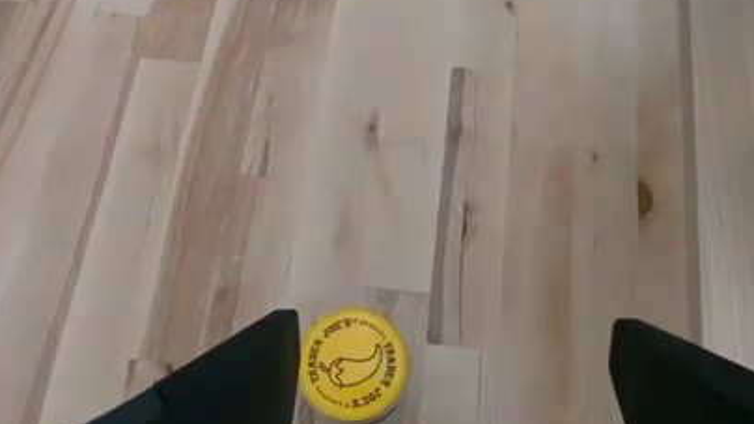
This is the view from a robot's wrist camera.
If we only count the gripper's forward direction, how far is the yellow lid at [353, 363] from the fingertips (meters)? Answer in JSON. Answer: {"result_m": 0.129}
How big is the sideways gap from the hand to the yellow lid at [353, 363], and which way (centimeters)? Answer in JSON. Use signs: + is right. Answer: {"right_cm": -3.2}
